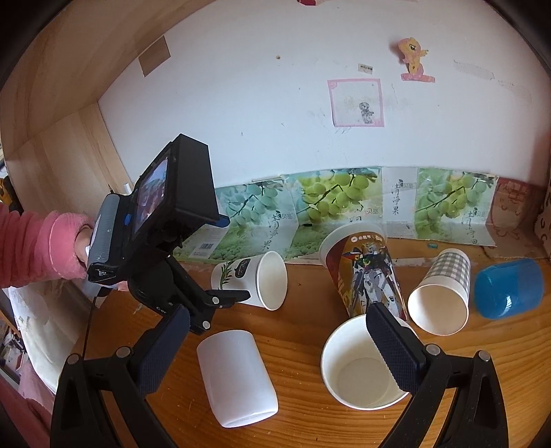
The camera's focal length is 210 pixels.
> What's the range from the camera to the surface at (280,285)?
About 27.1 centimeters.
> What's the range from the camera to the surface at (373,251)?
About 20.0 centimeters.
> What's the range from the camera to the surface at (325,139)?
About 27.6 centimeters.
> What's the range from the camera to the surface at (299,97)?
About 24.3 centimeters.
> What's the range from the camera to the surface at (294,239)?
About 36.6 centimeters.
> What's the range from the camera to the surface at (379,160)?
About 26.9 centimeters.
